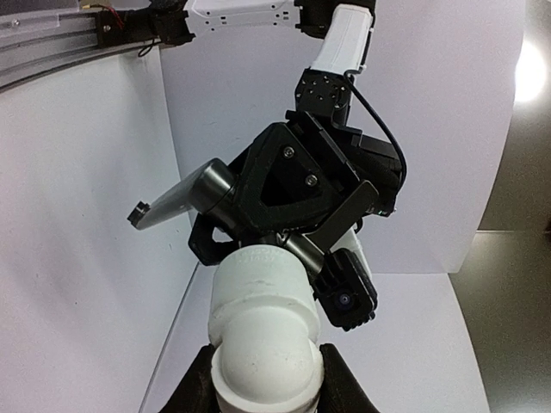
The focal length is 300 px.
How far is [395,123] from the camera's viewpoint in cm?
70.1

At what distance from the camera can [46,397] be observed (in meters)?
0.299

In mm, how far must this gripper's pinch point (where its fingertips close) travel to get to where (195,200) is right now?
81

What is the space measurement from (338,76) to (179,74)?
0.534 m

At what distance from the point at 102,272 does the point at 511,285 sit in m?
1.424

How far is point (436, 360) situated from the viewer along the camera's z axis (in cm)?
68.2

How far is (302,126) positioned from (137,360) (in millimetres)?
660

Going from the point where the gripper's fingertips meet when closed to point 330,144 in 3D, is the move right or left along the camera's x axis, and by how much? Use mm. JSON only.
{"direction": "right", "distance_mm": 37}

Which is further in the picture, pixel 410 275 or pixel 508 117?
pixel 410 275

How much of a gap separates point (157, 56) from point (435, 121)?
28.90 inches

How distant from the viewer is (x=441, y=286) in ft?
2.963

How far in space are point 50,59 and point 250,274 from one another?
1.450 feet

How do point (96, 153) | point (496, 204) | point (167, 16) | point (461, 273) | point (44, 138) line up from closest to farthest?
point (44, 138) < point (167, 16) < point (96, 153) < point (461, 273) < point (496, 204)

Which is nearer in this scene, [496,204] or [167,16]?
[167,16]

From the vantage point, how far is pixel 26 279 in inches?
11.99

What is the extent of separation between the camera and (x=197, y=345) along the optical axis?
779 mm

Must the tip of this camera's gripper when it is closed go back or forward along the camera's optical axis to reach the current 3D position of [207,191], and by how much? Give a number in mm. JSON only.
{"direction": "forward", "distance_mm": 44}

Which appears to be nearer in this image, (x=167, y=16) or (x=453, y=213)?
(x=167, y=16)

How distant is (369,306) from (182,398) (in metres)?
0.150

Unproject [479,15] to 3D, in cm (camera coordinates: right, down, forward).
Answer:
(52.4, -47.6, 50.0)

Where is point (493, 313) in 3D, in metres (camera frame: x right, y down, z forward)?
(0.840, 0.399, 0.842)

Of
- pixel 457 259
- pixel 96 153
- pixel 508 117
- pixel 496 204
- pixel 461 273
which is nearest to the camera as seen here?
pixel 96 153

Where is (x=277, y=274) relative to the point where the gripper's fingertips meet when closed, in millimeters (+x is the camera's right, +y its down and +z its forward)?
(0, -29, 1)

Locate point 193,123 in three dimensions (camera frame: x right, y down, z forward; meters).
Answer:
(-0.207, -0.228, 0.768)

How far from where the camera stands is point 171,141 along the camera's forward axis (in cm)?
77.5

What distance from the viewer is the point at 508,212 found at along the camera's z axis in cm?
113.9

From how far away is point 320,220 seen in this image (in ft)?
0.537
